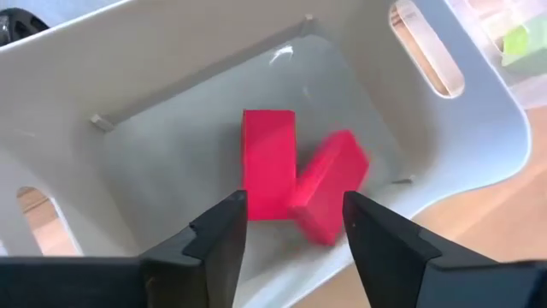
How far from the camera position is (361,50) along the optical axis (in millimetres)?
177

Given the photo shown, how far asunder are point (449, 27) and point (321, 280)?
4.99 inches

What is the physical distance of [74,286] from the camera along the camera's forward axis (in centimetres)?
3.5

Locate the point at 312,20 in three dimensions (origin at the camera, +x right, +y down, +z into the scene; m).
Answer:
(0.024, -0.089, 0.181)

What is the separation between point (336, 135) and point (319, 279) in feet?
0.26

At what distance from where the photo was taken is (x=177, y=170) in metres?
0.17

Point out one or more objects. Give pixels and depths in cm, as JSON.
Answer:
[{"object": "white bin", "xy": [359, 77], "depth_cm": 19.0}]

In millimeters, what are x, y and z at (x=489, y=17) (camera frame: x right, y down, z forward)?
(173, -112, 221)

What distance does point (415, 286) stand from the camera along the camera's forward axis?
0.06 meters

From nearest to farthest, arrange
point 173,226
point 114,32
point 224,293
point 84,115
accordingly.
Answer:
point 224,293 → point 114,32 → point 84,115 → point 173,226

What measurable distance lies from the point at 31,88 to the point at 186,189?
0.284ft

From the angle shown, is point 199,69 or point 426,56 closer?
point 199,69

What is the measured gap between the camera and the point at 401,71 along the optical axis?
0.16 metres

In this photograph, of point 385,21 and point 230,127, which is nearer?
point 385,21

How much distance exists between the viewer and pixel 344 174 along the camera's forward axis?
155 mm

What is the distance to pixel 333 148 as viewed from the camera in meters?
0.15

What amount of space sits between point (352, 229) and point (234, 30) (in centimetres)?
11.9

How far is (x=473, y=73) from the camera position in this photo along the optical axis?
126 mm
